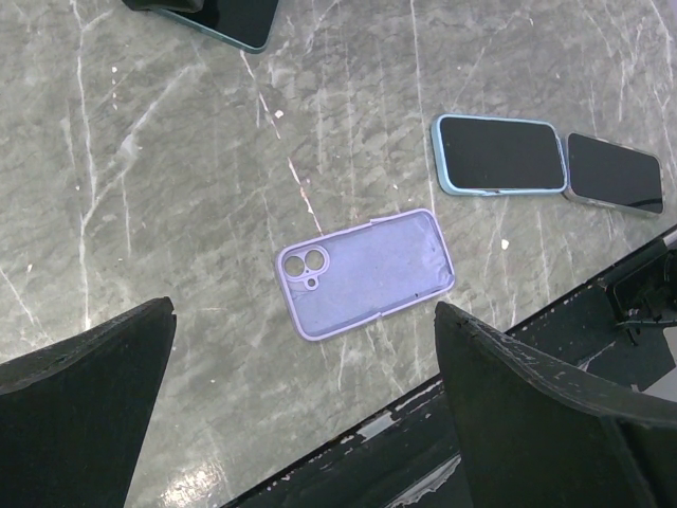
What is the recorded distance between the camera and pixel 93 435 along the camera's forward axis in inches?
3.78

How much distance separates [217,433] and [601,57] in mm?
586

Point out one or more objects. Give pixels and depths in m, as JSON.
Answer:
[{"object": "lilac case", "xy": [376, 269], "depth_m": 0.384}]

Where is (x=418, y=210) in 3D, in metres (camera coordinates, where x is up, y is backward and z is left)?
(0.038, -0.401, -0.069)

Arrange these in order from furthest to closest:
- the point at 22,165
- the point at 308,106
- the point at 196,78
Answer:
the point at 308,106
the point at 196,78
the point at 22,165

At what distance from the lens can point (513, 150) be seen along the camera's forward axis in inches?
17.87

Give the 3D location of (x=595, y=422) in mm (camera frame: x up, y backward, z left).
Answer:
(-23, -64, -35)

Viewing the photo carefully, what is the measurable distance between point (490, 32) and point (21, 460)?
53.9 centimetres

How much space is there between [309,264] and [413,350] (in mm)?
116

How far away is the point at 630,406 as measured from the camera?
0.225 ft

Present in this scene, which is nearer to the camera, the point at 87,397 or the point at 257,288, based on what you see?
the point at 87,397

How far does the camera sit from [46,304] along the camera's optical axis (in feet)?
0.96

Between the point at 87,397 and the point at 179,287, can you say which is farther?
the point at 179,287

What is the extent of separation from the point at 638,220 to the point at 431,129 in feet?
0.92

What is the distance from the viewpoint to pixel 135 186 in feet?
1.07

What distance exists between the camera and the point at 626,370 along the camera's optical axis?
1.553 feet

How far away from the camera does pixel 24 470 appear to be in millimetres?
73

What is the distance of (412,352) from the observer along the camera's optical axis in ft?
1.27
